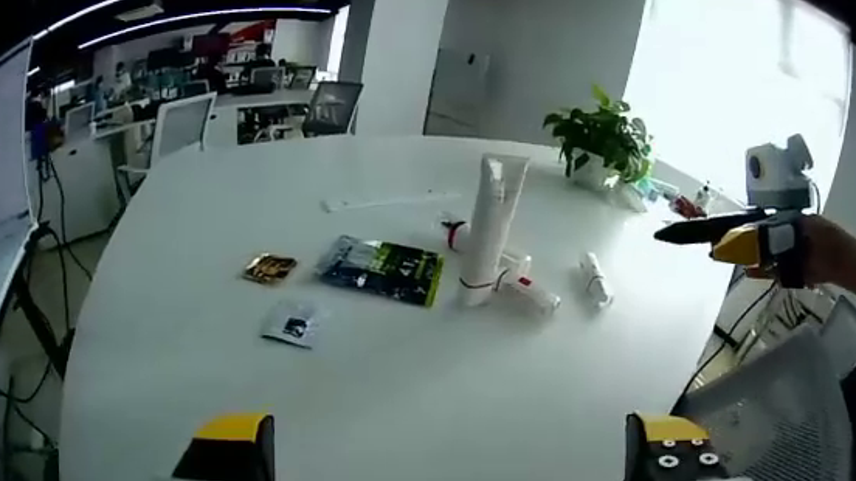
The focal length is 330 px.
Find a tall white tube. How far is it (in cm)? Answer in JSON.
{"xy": [501, 177], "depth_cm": 31.5}
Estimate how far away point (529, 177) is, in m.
0.978
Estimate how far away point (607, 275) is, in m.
0.542
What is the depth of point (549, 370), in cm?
33.3
